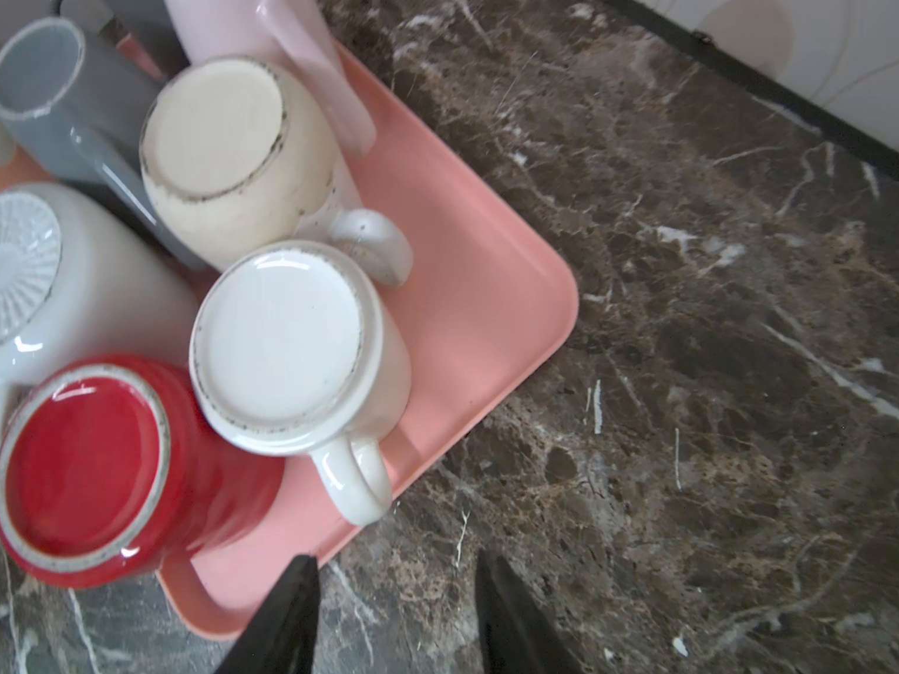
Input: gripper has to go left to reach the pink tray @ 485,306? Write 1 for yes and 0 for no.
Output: 0
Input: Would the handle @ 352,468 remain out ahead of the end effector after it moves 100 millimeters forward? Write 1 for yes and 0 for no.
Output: 0
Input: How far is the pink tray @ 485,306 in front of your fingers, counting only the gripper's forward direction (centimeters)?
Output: 14.8 centimeters
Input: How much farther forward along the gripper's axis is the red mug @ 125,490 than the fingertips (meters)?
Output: 0.047 meters
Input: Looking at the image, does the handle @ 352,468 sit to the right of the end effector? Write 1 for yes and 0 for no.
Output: 0
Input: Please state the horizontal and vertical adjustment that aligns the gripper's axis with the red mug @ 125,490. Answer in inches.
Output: left by 3.9 inches and down by 0.8 inches
